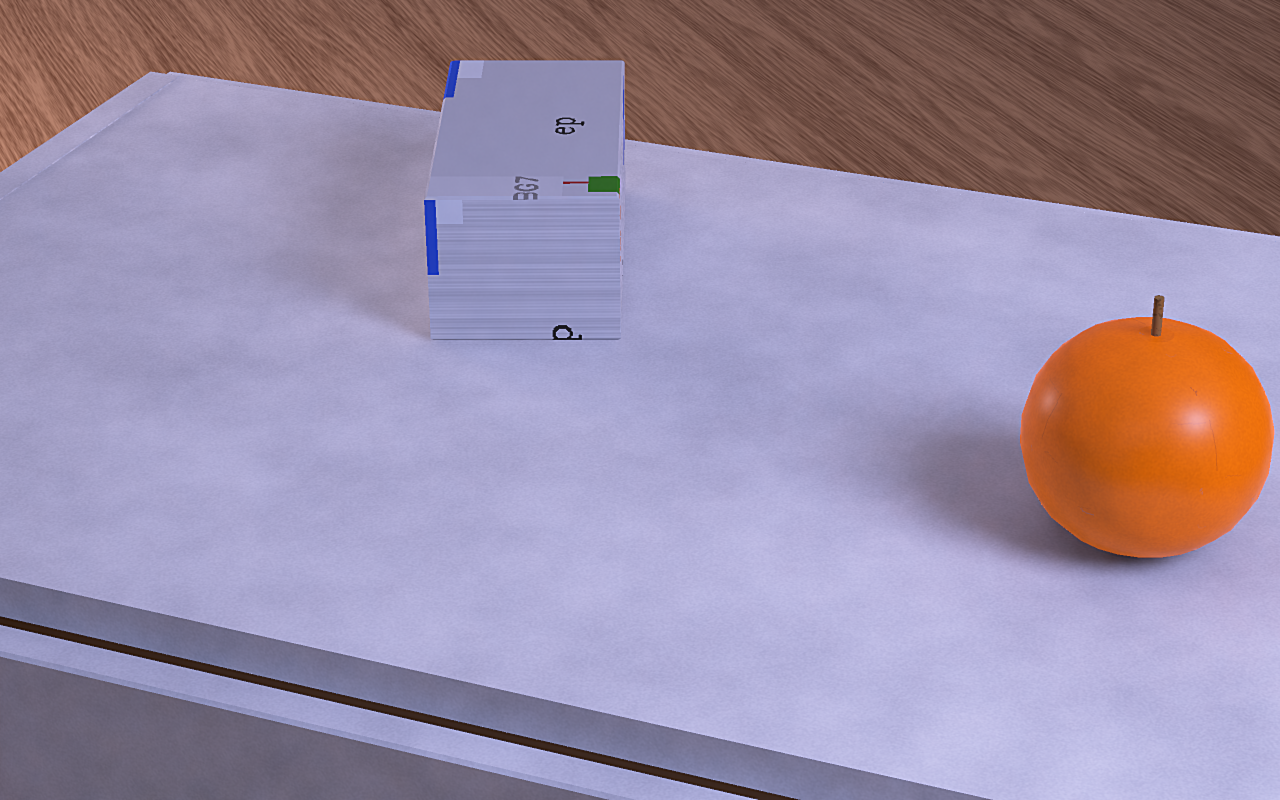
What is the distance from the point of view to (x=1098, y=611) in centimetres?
65.8

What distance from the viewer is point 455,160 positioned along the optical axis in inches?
31.04

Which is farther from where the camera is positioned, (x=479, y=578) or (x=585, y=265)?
(x=585, y=265)

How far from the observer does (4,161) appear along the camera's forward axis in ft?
6.087

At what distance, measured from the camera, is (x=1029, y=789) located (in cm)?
59.4

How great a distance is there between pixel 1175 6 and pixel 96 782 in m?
1.592

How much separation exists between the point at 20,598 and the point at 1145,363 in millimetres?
286

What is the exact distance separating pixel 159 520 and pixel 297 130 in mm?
262

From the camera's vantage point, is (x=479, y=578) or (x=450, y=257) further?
(x=450, y=257)

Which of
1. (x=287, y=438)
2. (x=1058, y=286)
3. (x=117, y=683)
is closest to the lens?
(x=117, y=683)

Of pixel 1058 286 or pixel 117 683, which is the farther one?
pixel 1058 286

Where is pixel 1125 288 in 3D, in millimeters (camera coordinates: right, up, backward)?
(148, 34, -816)

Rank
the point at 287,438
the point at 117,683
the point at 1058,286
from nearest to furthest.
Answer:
1. the point at 117,683
2. the point at 287,438
3. the point at 1058,286

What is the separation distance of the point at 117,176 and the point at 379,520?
24.8cm

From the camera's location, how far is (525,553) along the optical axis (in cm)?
68.3

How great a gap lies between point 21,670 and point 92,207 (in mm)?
243

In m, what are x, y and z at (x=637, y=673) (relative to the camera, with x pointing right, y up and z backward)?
(-0.001, -0.065, -0.635)

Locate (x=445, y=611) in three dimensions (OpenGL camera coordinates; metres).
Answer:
(-0.048, -0.052, -0.659)

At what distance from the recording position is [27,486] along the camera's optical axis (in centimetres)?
71.4

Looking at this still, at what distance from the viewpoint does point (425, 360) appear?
77.7cm

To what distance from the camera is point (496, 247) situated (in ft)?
2.534

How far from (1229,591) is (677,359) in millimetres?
185

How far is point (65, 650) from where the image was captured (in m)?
0.670
